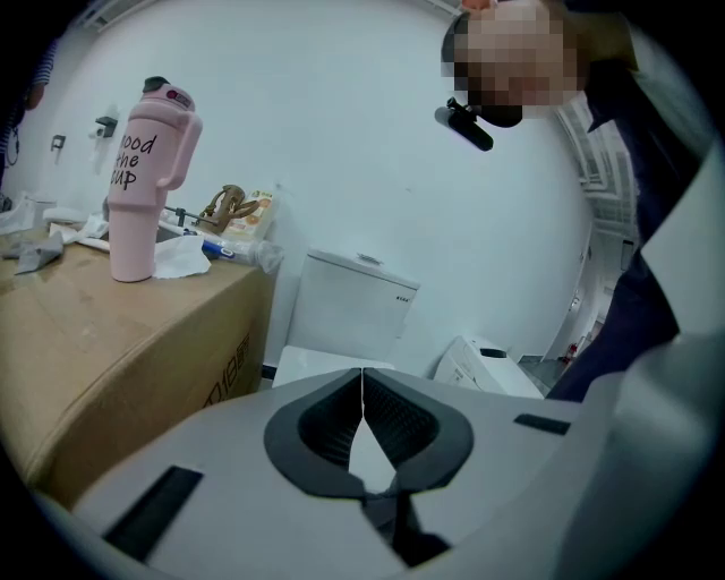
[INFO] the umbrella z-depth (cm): not in view
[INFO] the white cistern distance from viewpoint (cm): 49.4
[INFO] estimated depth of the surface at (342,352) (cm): 53.7
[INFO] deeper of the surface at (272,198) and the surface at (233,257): surface at (272,198)
